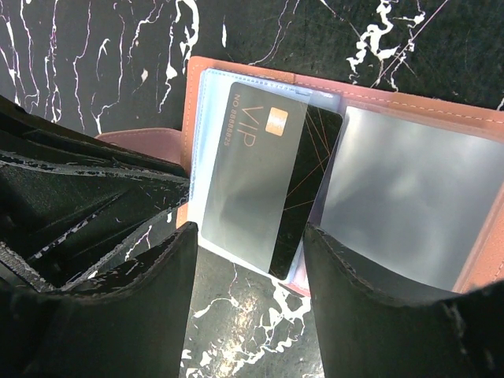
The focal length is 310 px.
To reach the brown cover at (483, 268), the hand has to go right.
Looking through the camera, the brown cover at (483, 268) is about 11.6 centimetres away.
